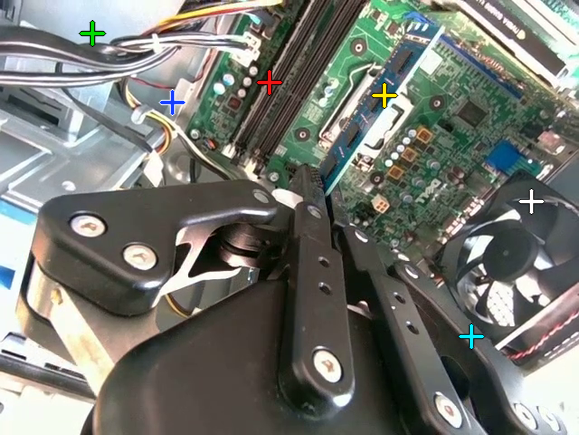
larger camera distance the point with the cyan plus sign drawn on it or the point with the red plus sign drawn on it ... point with the red plus sign drawn on it
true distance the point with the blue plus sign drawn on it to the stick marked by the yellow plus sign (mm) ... 186
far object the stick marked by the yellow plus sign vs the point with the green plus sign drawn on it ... point with the green plus sign drawn on it
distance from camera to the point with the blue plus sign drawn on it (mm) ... 275
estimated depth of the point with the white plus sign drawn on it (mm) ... 232
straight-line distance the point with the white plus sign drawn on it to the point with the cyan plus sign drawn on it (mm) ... 175
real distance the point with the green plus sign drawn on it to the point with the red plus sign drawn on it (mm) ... 136
